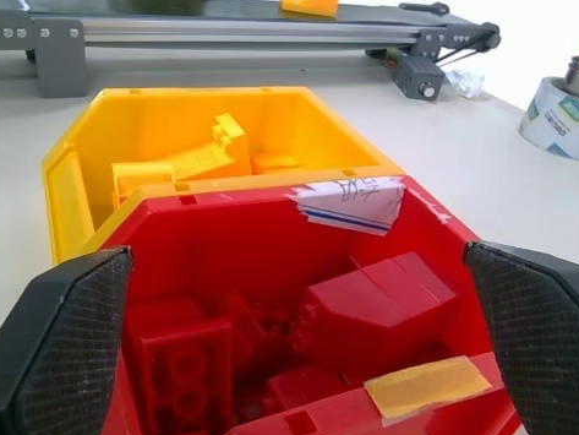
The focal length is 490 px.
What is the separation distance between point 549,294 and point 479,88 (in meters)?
0.632

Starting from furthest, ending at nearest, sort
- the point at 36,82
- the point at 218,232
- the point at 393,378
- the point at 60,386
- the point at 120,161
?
the point at 36,82 → the point at 120,161 → the point at 218,232 → the point at 393,378 → the point at 60,386

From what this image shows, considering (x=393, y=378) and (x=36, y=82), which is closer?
(x=393, y=378)

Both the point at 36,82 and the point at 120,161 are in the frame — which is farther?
the point at 36,82

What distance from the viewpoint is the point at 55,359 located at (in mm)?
63

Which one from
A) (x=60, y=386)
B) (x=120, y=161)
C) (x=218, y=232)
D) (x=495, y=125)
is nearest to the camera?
(x=60, y=386)

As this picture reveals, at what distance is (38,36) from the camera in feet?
1.304

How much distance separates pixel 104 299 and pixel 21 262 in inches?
7.81

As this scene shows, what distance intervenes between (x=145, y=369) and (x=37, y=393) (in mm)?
103

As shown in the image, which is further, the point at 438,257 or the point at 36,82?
the point at 36,82

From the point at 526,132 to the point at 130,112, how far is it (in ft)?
1.553

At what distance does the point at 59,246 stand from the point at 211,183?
0.085 meters

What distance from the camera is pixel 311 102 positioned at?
321 millimetres

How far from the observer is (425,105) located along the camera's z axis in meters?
0.600

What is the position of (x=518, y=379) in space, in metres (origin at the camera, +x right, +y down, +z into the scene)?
(0.040, 0.028, 0.086)

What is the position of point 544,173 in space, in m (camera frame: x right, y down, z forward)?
(0.253, -0.044, 0.501)

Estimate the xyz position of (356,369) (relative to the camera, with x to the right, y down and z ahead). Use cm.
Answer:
(2.6, 5.9, 18.9)

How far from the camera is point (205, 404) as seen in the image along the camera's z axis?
17.0 centimetres

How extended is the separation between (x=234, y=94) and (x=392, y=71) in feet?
1.434

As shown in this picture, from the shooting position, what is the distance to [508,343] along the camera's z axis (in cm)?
9.0

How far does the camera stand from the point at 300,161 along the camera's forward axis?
1.091ft

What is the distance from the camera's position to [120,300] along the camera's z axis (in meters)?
0.089

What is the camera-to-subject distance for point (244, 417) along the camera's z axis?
7.26 inches
